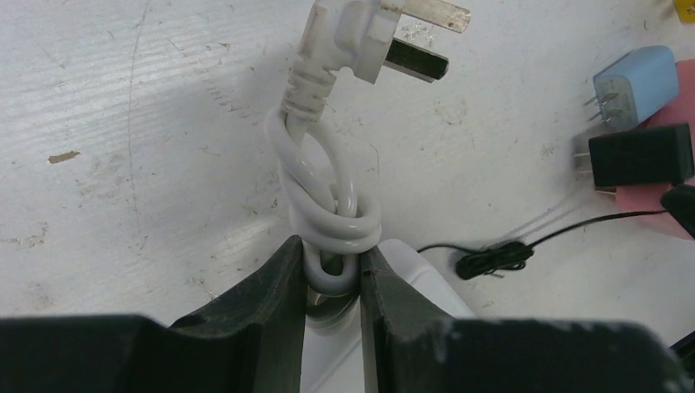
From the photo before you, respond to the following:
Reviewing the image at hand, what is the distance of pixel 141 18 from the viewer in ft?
0.59

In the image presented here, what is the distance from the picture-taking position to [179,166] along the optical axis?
198 mm

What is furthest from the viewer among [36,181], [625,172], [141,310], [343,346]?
[625,172]

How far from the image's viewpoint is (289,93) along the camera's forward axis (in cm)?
10.9

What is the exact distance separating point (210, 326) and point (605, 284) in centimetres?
36.8

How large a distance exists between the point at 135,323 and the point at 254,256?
18.9cm

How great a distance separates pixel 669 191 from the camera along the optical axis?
20.7cm

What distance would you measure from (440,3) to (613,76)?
0.756 feet

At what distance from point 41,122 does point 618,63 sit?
1.142 feet

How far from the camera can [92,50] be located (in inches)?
6.88

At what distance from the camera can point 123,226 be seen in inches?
7.65

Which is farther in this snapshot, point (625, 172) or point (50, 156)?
point (625, 172)

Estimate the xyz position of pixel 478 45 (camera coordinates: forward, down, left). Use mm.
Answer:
(243, -93, -80)

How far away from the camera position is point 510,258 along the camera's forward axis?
27.3 centimetres

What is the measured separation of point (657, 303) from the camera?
370 millimetres

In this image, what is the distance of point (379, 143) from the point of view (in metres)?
0.23

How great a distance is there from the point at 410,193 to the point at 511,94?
0.10 m

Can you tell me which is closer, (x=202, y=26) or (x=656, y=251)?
(x=202, y=26)

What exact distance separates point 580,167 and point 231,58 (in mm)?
257

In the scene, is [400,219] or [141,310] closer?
[141,310]

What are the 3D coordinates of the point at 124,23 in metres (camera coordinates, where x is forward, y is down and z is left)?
(0.177, -0.078, 0.100)

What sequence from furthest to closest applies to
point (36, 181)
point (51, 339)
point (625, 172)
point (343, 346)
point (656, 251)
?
point (656, 251) > point (625, 172) > point (36, 181) > point (343, 346) > point (51, 339)

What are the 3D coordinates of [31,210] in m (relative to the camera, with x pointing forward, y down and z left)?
(0.179, 0.006, 0.145)
